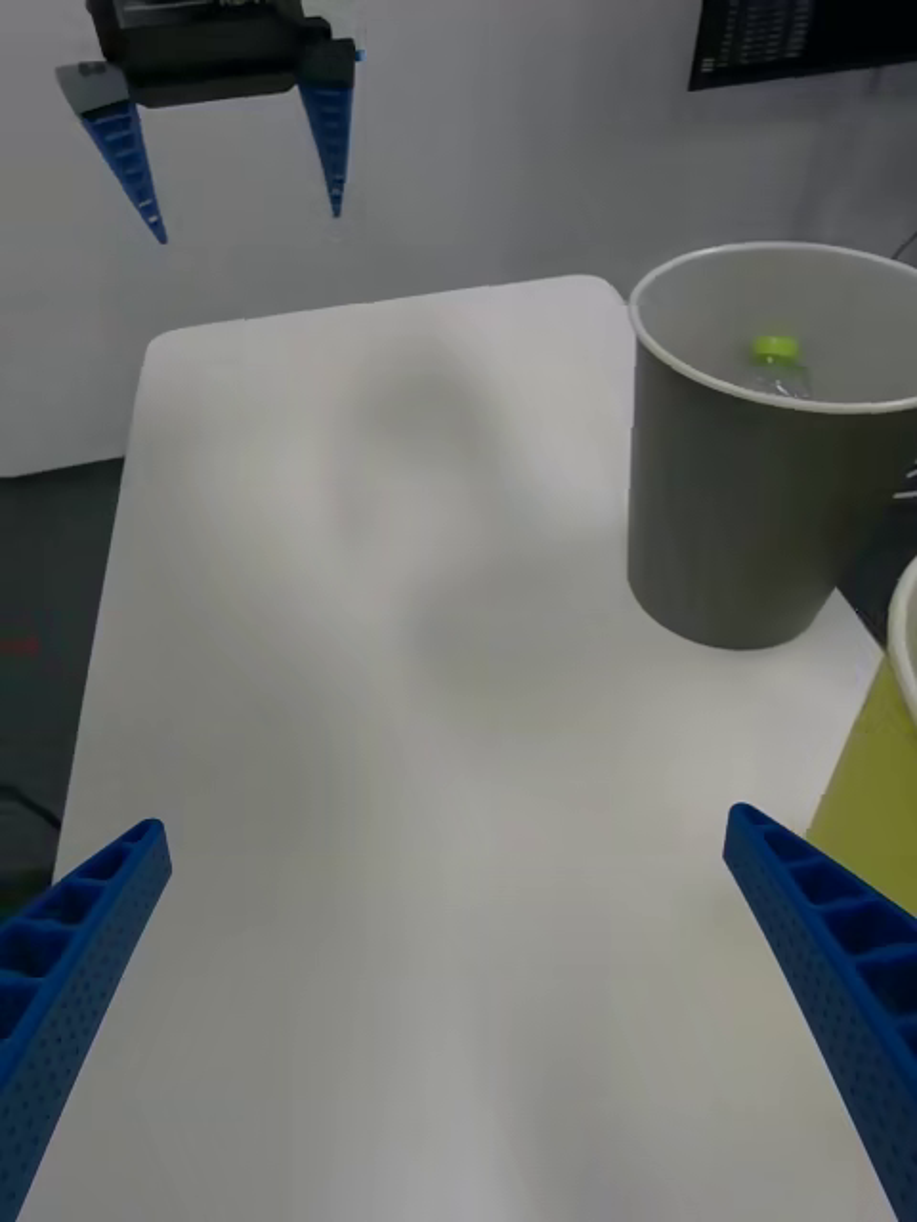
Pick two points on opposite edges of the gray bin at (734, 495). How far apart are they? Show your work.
True size ≈ 28.8 cm
Opposite edges: (770, 646), (773, 243)
Size in the image = √((773 - 770)² + (646 - 243)²) = 403 px
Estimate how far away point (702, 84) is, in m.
1.350
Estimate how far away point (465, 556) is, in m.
0.659
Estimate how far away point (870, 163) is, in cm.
184.3
